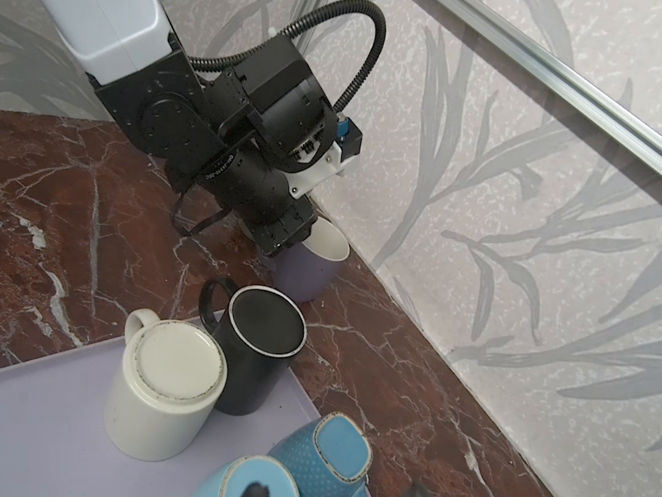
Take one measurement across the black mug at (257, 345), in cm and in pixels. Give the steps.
Real size ≈ 10.5 cm
Edge pixels: (247, 286), (266, 399)
Size in the image = √((266 - 247)² + (399 - 286)²) = 115 px
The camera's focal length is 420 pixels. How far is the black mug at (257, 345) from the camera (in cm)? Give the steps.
Distance = focal length · real size / size in the image = 420 · 10.5 / 115 = 38.3 cm
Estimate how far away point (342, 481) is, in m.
0.31
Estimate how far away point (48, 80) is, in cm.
61.6
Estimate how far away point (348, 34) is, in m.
0.76
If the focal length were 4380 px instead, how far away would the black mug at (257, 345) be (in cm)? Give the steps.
Distance = focal length · real size / size in the image = 4380 · 10.5 / 115 = 399.9 cm
